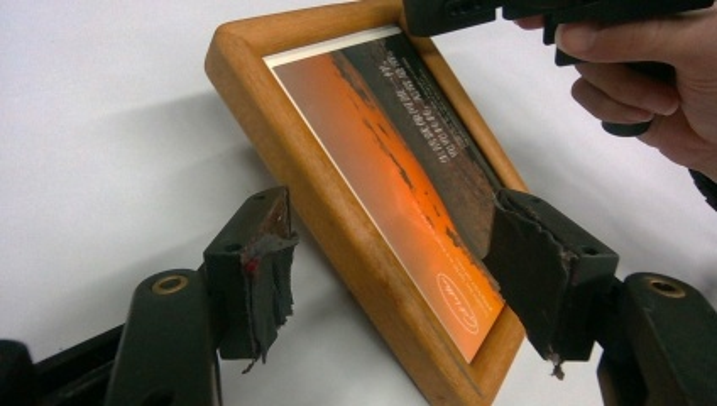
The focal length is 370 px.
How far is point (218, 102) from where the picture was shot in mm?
192

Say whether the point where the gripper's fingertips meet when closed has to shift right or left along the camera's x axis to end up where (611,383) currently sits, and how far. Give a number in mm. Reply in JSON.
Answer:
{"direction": "right", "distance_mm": 37}

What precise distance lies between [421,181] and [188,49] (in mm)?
150

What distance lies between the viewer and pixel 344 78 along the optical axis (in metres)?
0.16

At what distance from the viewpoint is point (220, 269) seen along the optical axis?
7.1 centimetres

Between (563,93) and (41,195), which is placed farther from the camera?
(563,93)

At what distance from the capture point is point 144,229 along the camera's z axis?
0.14 m

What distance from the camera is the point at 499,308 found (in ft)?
0.54

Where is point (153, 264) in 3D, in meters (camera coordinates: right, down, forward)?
(-0.078, 0.023, 0.138)

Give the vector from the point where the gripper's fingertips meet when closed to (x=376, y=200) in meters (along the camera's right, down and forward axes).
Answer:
(-0.003, -0.009, 0.034)

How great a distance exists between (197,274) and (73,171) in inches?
4.44

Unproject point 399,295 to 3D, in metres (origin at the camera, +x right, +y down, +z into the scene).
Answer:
(0.015, 0.033, 0.132)

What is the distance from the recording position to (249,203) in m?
0.09

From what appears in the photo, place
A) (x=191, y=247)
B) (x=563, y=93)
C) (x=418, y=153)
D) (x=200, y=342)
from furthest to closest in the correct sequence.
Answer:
(x=563, y=93) → (x=418, y=153) → (x=191, y=247) → (x=200, y=342)

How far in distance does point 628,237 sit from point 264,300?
0.30 m

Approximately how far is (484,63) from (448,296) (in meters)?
0.27

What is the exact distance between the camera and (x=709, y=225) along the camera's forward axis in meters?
0.34

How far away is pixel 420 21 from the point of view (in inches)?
6.72

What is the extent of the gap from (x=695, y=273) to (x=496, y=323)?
0.799ft

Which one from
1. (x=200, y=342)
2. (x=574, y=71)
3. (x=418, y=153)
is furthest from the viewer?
(x=574, y=71)

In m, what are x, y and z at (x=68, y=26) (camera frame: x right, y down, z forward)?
(-0.144, -0.088, 0.181)

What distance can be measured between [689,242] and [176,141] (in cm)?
39.8

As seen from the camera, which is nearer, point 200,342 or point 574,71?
point 200,342

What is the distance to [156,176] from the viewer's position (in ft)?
0.51

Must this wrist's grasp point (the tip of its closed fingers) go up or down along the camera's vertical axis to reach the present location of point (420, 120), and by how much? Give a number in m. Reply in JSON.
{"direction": "up", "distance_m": 0.048}

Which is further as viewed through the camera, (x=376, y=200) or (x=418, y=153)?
(x=418, y=153)

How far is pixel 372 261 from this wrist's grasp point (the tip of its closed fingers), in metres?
0.02
